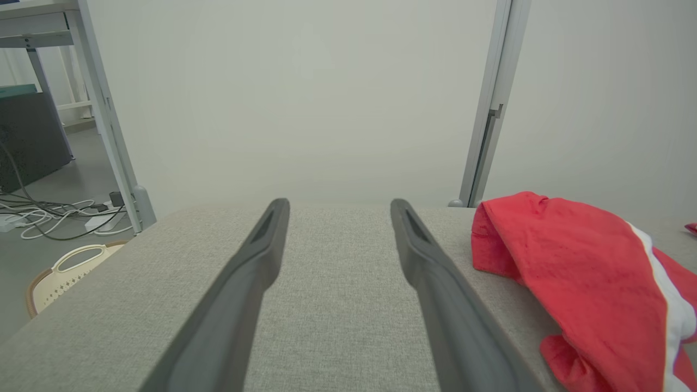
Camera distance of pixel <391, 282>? 28.3 cm.
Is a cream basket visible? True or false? True.
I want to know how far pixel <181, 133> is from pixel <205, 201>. 21.3 cm.
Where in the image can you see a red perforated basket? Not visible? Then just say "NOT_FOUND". NOT_FOUND
